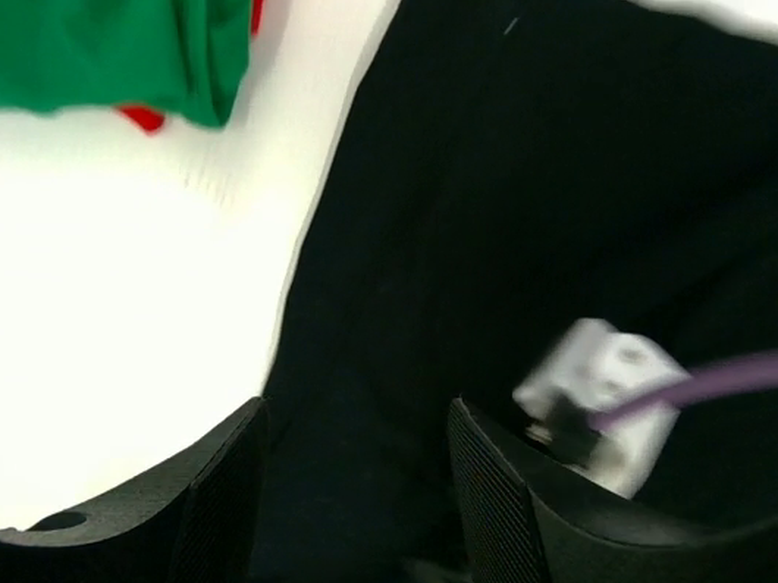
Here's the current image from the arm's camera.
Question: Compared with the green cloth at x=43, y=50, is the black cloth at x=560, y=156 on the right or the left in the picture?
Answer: right

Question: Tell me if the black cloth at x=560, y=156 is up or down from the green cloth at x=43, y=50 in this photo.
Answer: down

